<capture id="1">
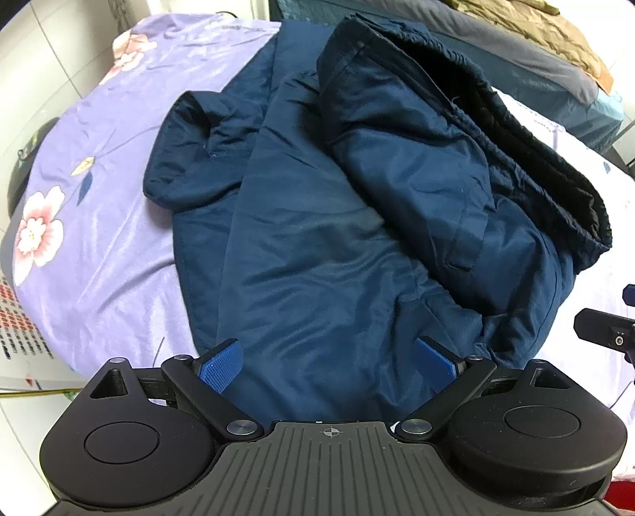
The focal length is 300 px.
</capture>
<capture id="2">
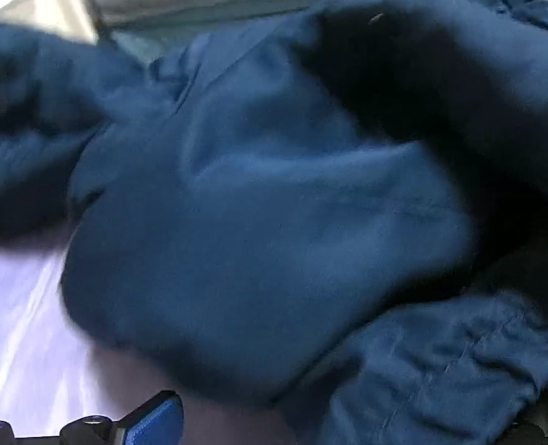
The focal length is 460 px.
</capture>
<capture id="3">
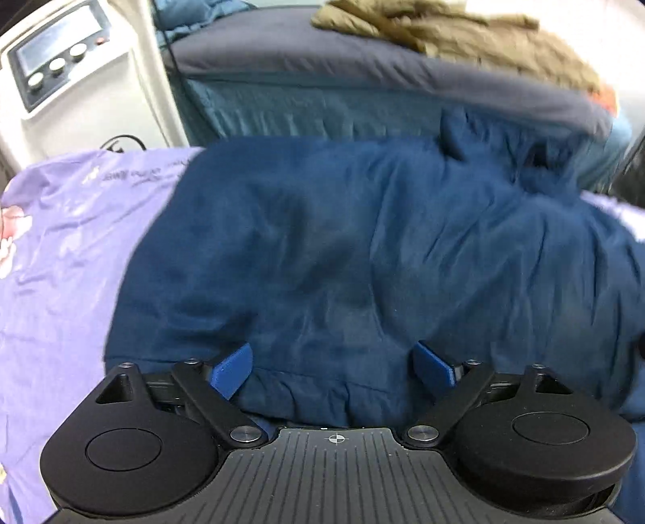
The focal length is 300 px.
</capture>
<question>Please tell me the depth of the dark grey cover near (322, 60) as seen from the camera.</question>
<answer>64.3cm</answer>
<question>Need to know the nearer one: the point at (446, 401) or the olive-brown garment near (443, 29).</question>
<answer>The point at (446, 401)</answer>
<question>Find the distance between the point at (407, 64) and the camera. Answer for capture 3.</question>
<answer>59.1cm</answer>
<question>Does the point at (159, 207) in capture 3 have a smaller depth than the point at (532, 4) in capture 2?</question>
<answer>Yes</answer>
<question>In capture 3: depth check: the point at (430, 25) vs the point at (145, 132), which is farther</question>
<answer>The point at (430, 25)</answer>
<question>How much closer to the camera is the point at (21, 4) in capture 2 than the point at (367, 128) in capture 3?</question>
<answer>19.0cm</answer>
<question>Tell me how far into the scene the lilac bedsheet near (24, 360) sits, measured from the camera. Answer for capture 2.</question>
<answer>23.9cm</answer>
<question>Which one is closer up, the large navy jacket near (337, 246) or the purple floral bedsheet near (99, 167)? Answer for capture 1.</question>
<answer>The large navy jacket</answer>
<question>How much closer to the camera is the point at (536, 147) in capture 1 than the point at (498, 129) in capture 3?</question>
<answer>4.4cm</answer>
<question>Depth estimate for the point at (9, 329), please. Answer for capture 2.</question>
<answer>26.1cm</answer>
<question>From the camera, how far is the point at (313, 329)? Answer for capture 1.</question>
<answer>22.4cm</answer>
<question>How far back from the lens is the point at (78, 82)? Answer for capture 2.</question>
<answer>28.7cm</answer>
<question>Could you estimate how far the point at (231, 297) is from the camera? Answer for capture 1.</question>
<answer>22.3cm</answer>
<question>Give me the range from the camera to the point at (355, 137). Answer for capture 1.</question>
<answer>25.6cm</answer>
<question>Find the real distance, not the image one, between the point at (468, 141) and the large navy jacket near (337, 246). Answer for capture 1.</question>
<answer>18.4cm</answer>
